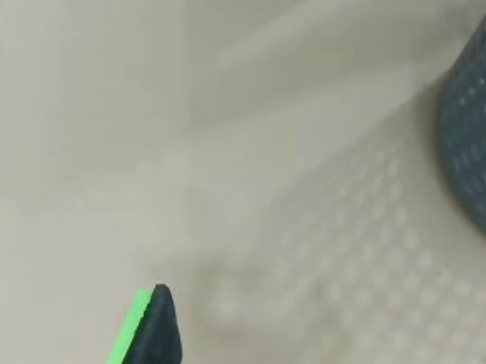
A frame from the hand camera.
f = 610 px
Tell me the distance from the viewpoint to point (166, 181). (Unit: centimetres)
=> roughly 45.1cm
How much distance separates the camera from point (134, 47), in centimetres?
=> roughly 46.8cm
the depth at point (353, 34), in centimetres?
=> roughly 48.5cm
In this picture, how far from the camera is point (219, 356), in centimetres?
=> roughly 43.2cm
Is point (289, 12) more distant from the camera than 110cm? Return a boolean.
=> false
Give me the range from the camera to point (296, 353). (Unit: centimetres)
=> roughly 43.6cm
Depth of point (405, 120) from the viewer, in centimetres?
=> roughly 47.4cm
